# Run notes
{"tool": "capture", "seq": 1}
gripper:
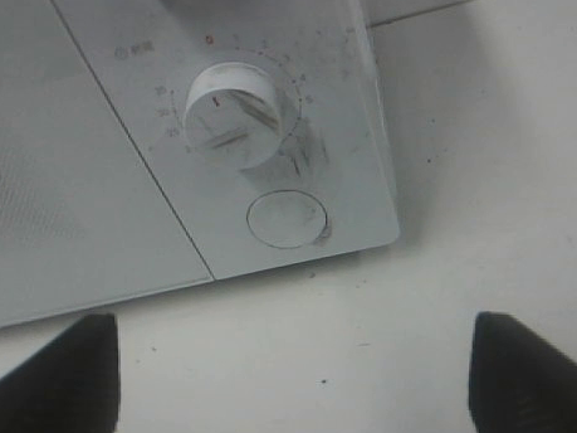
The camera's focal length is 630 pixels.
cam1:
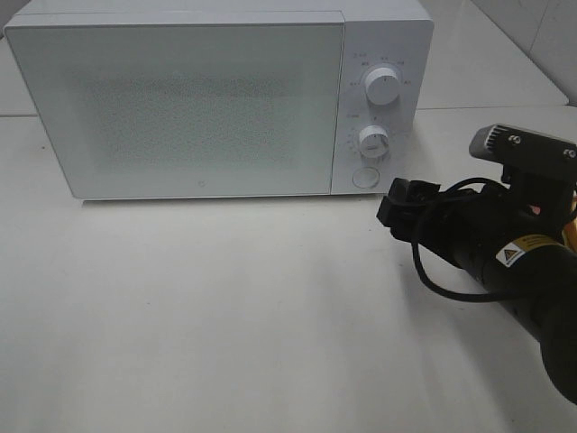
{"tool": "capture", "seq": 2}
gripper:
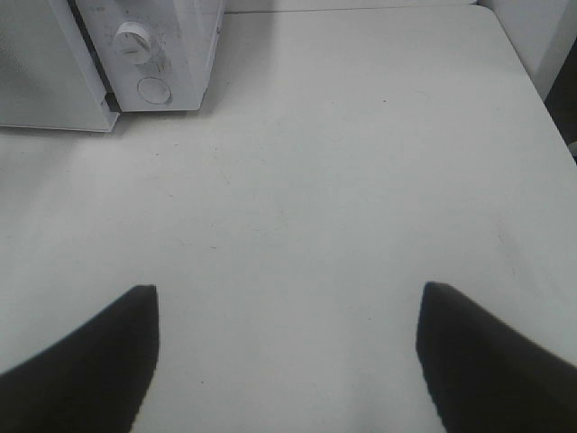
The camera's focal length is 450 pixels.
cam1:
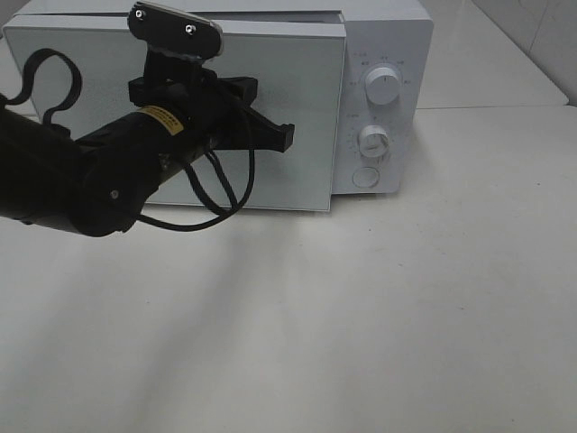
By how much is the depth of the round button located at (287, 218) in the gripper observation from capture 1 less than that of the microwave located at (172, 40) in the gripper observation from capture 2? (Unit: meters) 0.173 m
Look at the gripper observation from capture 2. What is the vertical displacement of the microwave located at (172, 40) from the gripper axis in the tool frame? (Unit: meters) 0.059 m up
